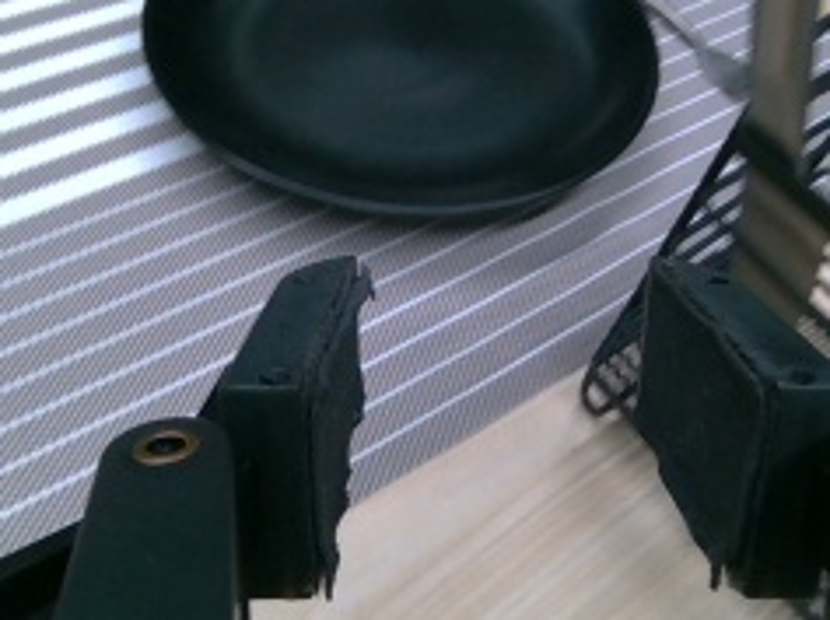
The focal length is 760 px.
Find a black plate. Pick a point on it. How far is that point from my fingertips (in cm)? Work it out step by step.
Where the fingertips would meet: at (506, 334), depth ≈ 11.4 cm
Black plate: at (397, 40), depth ≈ 33.5 cm
Ahead = object depth - fingertip depth = 33.5 - 11.4 = 22.1 cm
Right of the fingertips ≈ -2.9 cm
Down from the fingertips ≈ -11.5 cm
Distance = sqrt(ahead^2 + right^2 + down^2) = sqrt(22.1^2 + (-2.9)^2 + (-11.5)^2) = 25.1 cm
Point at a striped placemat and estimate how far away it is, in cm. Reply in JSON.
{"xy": [47, 257], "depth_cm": 26.3}
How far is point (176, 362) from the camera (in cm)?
24.6
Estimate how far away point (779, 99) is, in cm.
13.1
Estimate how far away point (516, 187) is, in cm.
27.8
